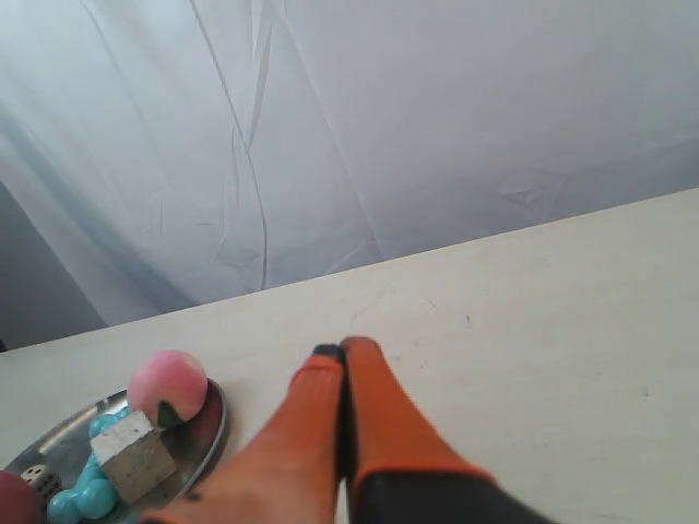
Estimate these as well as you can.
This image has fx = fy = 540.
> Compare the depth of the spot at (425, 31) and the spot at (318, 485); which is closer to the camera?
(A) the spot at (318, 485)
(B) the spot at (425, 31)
A
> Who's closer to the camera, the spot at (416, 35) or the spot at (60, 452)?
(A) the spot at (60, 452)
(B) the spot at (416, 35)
A
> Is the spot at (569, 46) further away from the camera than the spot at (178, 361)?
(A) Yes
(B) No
A
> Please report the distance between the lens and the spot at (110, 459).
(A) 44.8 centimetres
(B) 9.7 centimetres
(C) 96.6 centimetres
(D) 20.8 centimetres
A
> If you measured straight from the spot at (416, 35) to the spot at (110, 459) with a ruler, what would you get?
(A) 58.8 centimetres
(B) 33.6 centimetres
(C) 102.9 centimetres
A
